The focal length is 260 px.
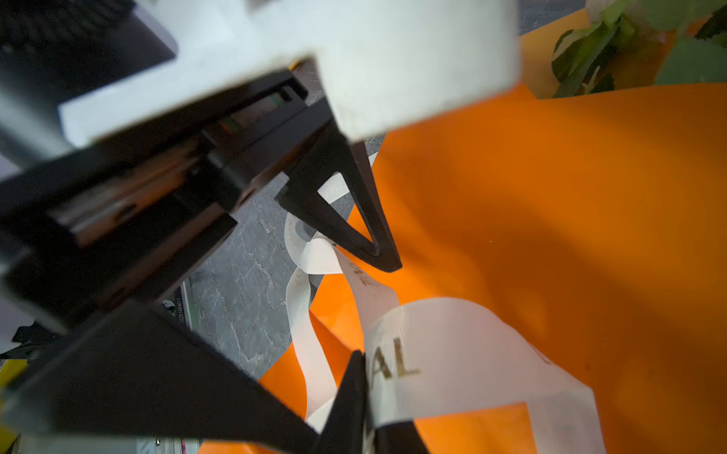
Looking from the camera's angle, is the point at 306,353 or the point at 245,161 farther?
the point at 306,353

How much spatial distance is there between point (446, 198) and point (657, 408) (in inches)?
5.10

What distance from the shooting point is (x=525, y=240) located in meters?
0.144

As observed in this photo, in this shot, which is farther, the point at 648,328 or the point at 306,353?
the point at 306,353

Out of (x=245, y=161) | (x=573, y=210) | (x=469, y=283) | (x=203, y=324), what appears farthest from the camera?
(x=203, y=324)

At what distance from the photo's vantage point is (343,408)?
0.220 ft

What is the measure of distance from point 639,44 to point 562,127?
9.4 cm

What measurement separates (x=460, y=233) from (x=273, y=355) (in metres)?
0.219

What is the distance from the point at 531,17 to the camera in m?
0.225

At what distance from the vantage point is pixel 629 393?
11.1 cm

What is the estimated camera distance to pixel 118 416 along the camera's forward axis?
0.157 ft

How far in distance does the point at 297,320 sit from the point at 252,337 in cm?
11.0

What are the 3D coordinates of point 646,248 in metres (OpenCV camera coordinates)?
(0.127, 0.009, 0.113)

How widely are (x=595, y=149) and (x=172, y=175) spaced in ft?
0.595

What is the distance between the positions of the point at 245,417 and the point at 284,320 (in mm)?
220

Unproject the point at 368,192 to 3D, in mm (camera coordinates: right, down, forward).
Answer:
(3, -16, 126)

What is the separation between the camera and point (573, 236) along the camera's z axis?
0.130 meters

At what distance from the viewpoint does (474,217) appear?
0.534 ft

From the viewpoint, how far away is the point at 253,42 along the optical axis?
0.133 ft

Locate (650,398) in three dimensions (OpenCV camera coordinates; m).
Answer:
(0.120, 0.067, 0.107)

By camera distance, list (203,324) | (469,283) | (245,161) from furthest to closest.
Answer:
1. (203,324)
2. (469,283)
3. (245,161)

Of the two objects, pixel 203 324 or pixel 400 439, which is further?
pixel 203 324

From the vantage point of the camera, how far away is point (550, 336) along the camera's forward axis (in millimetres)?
130
